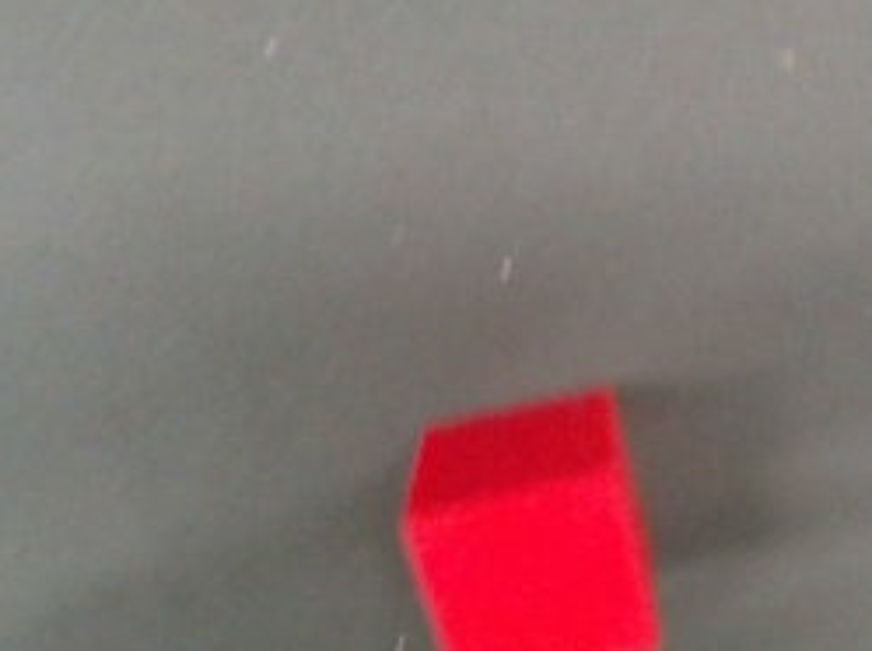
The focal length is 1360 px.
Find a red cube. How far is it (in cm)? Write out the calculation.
Location: (520, 526)
Endpoints: (414, 571), (640, 522)
Apparent size = sqrt((640 - 414)^2 + (571 - 522)^2) = 231 px
Real size: about 3.7 cm
Depth = focal length * real size / apparent size = 1360 * 3.7 / 231 = 21.8 cm
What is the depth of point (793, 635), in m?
0.266
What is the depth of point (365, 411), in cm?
24.4
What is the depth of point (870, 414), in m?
0.251
